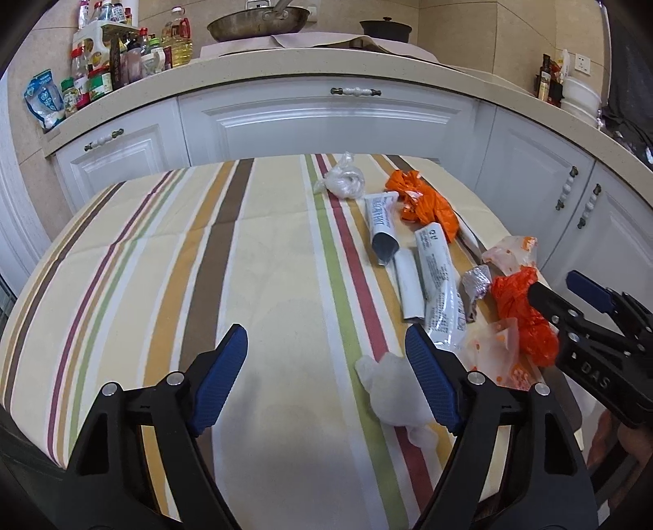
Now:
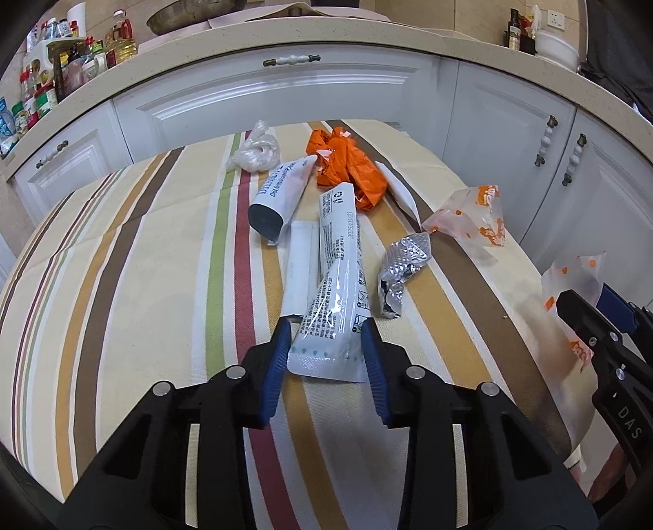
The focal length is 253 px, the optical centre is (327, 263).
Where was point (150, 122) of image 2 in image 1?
[214, 127]
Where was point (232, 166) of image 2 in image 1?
[320, 190]
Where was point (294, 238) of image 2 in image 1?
[398, 261]
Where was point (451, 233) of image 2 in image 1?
[499, 265]
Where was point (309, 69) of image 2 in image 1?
[369, 102]
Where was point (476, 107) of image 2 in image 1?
[509, 151]
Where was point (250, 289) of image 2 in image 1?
[371, 299]
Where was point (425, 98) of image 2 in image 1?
[463, 137]
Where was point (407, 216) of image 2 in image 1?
[471, 251]
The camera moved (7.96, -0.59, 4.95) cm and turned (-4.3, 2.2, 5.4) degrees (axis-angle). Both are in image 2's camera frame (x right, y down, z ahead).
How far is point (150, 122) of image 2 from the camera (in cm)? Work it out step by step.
Same point in image 1: (214, 127)
Lens distortion: too large to triangulate
Estimated depth: about 36.8 cm
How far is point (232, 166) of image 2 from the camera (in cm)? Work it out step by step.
Same point in image 1: (320, 190)
Lens distortion: too large to triangulate
Estimated depth: about 26.7 cm
